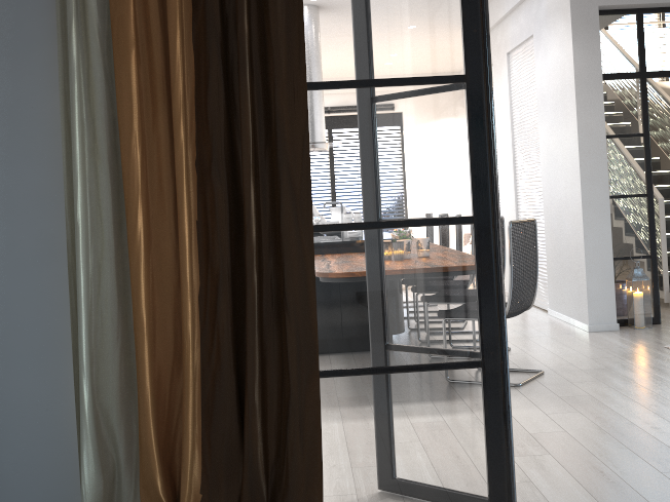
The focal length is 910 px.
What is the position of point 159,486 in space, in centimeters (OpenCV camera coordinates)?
(-55, 73, 290)

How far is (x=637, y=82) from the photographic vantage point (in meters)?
7.69

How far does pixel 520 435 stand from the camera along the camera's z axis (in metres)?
4.51

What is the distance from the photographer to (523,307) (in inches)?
232

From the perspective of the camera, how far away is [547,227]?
8640 millimetres

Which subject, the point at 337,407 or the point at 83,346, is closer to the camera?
the point at 83,346

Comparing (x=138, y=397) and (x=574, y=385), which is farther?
(x=574, y=385)

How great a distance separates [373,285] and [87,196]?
3.43 feet

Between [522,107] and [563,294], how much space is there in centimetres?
218

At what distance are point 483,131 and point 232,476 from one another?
4.83 feet

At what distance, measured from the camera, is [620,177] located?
7.73 m

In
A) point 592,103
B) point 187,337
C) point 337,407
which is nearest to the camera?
point 187,337

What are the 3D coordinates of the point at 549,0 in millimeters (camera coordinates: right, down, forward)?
(1921, -2246, 8028)

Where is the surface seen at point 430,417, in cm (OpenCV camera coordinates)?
(34, 60, 333)

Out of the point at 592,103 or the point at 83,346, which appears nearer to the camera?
the point at 83,346

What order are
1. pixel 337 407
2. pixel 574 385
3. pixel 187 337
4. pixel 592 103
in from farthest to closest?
1. pixel 592 103
2. pixel 574 385
3. pixel 337 407
4. pixel 187 337

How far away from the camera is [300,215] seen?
9.43ft

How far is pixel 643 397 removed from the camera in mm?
5156

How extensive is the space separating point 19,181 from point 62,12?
57 cm

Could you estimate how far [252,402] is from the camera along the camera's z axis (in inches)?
114

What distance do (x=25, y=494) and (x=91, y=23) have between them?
61.6 inches

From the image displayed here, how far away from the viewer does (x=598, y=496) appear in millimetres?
3578

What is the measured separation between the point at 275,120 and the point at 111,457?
122 centimetres
